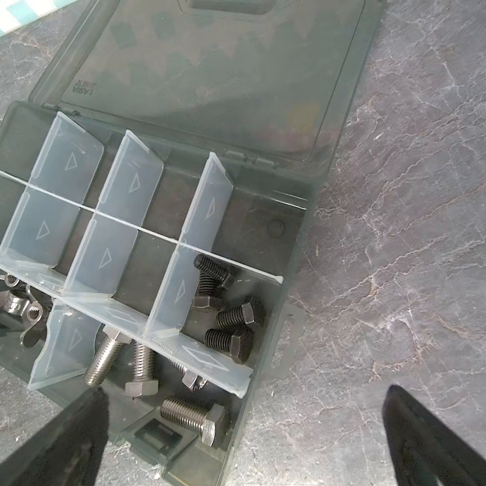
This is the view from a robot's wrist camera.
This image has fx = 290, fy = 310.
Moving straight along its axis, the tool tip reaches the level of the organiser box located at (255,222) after 0.160m.
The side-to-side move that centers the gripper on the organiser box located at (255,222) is 0.011m right.
